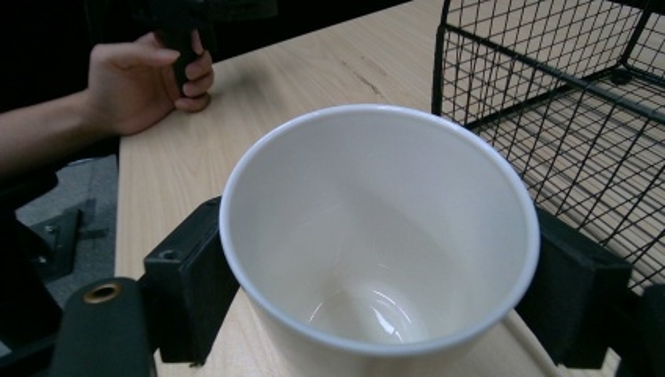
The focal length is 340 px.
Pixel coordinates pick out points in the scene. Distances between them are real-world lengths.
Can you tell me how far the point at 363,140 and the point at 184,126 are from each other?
314mm

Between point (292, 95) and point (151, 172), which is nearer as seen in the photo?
point (151, 172)

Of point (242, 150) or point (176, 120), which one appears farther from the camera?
point (176, 120)

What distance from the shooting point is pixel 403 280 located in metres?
0.12

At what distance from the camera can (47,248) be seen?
1118 millimetres

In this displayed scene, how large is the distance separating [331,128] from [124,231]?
24.3cm

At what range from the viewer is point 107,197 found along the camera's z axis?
50.85 inches

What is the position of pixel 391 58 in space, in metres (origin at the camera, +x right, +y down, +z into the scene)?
(0.070, -0.152, 0.399)

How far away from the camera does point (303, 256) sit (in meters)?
0.11

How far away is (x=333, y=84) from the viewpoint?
0.38m

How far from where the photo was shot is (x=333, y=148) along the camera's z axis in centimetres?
9.5

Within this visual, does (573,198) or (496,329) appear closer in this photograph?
(496,329)

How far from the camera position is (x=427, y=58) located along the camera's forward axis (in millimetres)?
387

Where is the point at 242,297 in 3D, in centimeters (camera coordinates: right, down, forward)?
(-5.6, 6.8, 21.2)

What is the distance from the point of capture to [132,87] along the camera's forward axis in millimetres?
320

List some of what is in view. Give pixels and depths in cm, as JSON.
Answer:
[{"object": "cup", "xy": [377, 228], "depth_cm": 11.6}]

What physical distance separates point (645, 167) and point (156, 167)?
1.284 feet

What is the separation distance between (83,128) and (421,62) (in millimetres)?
357
